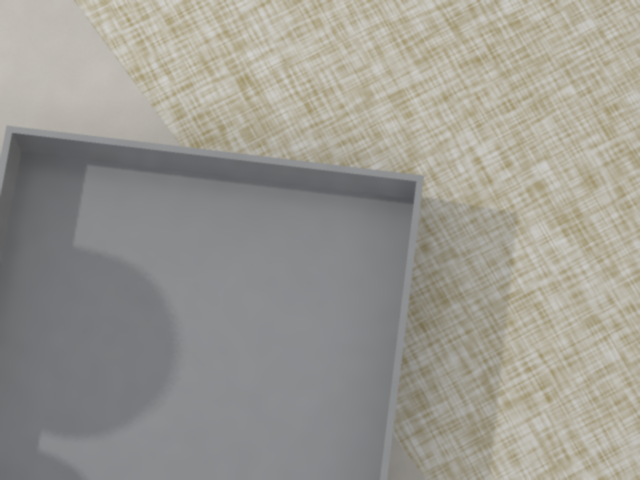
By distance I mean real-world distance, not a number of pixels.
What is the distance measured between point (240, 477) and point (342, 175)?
135 mm

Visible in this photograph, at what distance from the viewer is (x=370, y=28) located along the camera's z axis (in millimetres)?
877

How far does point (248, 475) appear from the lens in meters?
0.817

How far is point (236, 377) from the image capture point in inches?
32.62

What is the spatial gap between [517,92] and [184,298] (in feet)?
0.571

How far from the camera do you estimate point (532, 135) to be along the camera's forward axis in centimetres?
86.1

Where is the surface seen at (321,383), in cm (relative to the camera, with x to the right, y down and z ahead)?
(0.1, 6.1, 82.7)

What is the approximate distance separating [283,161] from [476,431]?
140mm

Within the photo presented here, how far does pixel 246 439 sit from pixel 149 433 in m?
0.041

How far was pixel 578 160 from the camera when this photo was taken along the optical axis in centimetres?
85.8

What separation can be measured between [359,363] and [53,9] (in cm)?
21.4

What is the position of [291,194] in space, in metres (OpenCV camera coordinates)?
(-0.012, -0.020, 0.851)

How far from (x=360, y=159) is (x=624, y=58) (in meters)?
0.127

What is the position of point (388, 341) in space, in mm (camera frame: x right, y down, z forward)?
(29, 43, 832)

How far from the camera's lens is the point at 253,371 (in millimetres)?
829

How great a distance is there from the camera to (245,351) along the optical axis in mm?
832

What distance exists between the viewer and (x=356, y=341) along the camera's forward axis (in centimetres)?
83.2

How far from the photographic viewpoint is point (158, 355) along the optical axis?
832 millimetres
